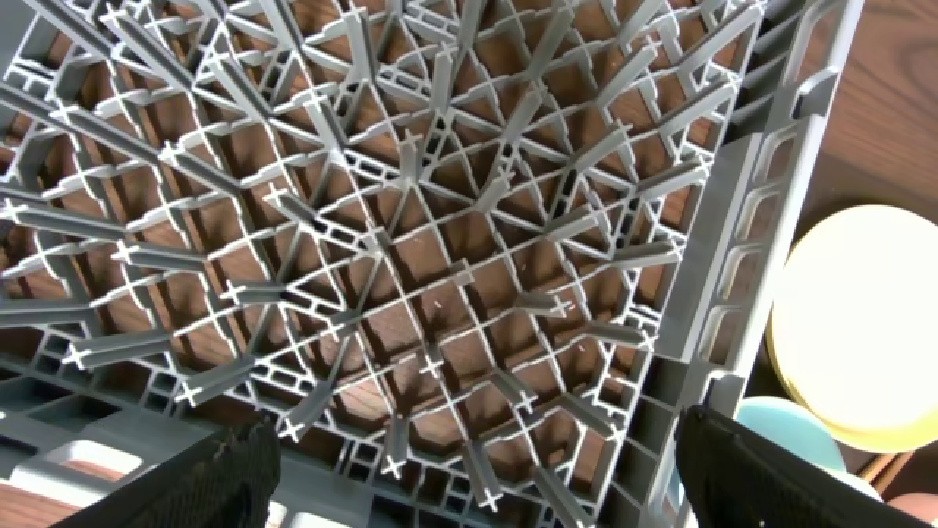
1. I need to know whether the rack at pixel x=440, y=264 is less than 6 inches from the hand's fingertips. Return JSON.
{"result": false}
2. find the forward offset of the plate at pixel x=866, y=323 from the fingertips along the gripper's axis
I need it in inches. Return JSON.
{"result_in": 10}
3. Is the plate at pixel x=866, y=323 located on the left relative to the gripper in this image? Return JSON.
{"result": false}
